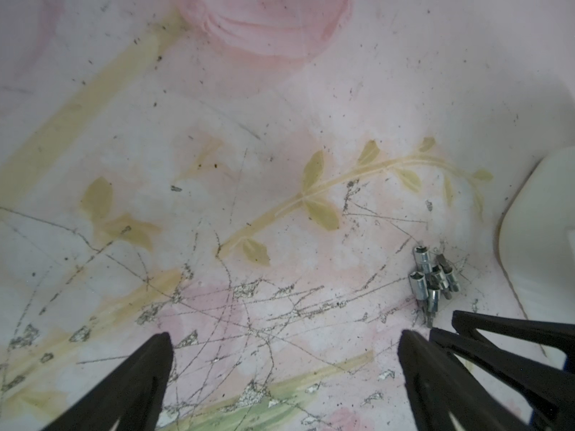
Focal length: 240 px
Along the camera's viewing axis, the point at 8,76 is 9.6 cm out.
As for the point at 431,26 and the point at 251,180, the farther away is the point at 431,26.
The distance from the point at 251,180 to the point at 8,76 is 10.8 cm.
